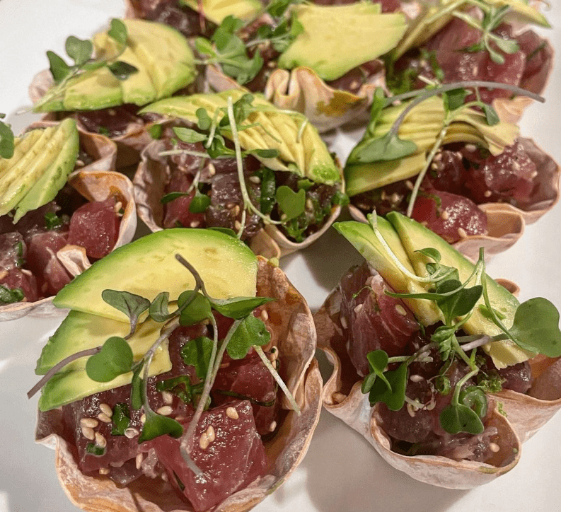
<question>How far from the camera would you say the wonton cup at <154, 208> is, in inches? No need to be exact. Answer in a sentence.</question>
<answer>Along the camera's viewing axis, the wonton cup at <154, 208> is 8 inches out.</answer>
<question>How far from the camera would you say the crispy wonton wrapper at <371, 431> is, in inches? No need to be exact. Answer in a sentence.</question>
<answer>Along the camera's viewing axis, the crispy wonton wrapper at <371, 431> is 7 inches out.</answer>
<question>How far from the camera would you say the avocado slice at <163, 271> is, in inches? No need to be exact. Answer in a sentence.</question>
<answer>Along the camera's viewing axis, the avocado slice at <163, 271> is 7 inches out.</answer>
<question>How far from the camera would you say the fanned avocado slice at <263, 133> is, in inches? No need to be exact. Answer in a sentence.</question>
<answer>Along the camera's viewing axis, the fanned avocado slice at <263, 133> is 8 inches out.</answer>
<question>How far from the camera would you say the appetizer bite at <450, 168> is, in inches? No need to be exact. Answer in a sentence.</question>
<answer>Along the camera's viewing axis, the appetizer bite at <450, 168> is 8 inches out.</answer>
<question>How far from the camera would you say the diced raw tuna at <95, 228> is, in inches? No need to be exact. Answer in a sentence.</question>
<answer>Along the camera's viewing axis, the diced raw tuna at <95, 228> is 7 inches out.</answer>
